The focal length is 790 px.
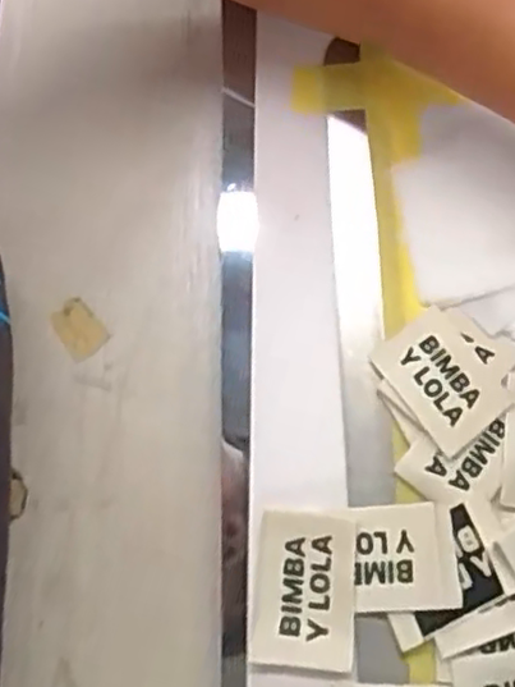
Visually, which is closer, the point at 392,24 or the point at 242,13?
the point at 392,24

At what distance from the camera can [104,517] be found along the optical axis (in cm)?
33.8

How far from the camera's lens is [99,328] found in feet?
1.162

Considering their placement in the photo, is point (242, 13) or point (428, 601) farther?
point (242, 13)

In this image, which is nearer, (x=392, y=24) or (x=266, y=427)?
(x=392, y=24)

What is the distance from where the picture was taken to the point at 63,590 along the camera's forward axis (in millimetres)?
336

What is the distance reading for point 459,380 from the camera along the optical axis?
0.305m

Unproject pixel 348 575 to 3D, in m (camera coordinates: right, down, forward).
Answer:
(0.033, 0.079, 0.297)

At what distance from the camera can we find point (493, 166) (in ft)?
1.058

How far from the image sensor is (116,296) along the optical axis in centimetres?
35.6

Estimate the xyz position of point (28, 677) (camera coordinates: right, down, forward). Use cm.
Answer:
(-8.1, 11.7, 32.8)

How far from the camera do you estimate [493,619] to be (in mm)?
287

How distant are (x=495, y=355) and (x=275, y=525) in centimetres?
10.4

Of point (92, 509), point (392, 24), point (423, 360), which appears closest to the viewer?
point (392, 24)

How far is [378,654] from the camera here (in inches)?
11.64

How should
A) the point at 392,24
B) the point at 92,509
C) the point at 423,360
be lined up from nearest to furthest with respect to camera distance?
1. the point at 392,24
2. the point at 423,360
3. the point at 92,509

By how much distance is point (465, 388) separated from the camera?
11.99 inches

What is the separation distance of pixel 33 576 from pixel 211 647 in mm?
75

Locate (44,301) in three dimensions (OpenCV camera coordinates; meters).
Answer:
(-0.091, -0.020, 0.357)

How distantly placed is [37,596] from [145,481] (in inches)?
2.18

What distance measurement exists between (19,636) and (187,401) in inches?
4.01

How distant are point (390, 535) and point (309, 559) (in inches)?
1.18
